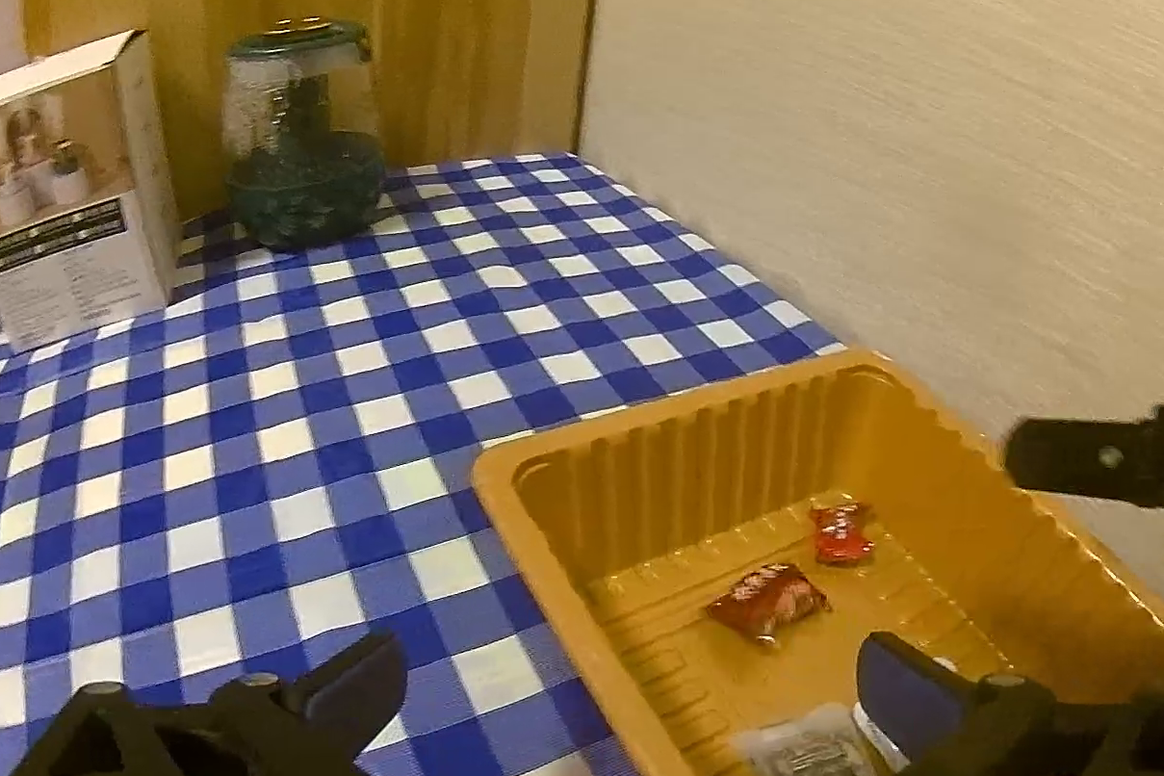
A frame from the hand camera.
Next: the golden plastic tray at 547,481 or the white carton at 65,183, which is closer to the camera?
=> the golden plastic tray
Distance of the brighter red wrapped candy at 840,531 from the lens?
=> ~31.9 cm
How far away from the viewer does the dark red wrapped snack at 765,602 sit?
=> ~28.5 cm
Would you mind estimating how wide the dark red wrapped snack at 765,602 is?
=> ~2.7 cm
